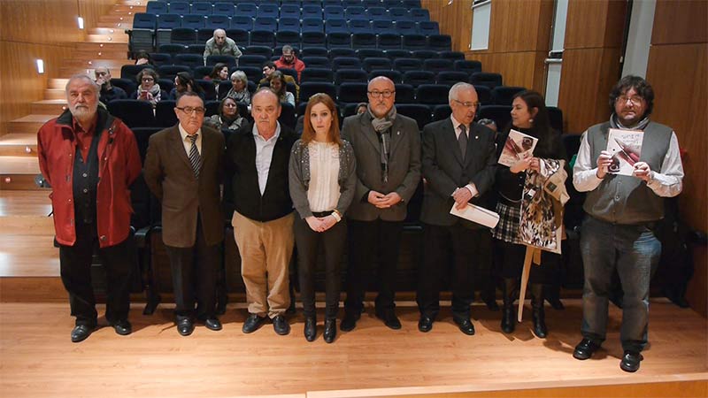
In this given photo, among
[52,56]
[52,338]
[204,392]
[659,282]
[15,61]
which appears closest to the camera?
[204,392]

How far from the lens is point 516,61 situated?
5672 mm

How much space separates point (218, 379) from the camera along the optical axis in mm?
2125

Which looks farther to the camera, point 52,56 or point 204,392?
point 52,56

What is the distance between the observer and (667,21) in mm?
3148

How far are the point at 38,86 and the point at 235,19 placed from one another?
3370 millimetres

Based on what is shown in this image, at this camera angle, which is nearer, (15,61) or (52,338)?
(52,338)

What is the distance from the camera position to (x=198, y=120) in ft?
7.67

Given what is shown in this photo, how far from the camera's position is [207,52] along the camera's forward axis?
20.5 feet

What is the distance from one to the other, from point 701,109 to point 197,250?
9.00 ft

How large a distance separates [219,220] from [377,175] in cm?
77

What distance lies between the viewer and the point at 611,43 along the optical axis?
13.0 feet

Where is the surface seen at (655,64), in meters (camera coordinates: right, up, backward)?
(1.84, 0.82, -3.22)

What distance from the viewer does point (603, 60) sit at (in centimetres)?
401

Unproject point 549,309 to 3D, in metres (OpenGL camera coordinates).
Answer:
(1.07, -0.61, -2.90)

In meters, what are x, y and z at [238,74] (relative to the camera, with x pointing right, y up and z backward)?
(-0.94, 1.01, -4.28)

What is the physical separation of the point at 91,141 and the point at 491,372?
6.55 feet

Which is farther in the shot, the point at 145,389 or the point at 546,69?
the point at 546,69

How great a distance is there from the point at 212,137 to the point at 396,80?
3687 mm

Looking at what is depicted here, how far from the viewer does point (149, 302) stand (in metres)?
2.72

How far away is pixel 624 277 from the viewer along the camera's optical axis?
2.29m

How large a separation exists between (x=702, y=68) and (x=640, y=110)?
3.60 ft

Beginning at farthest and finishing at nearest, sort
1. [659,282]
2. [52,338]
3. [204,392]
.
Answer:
[659,282] → [52,338] → [204,392]
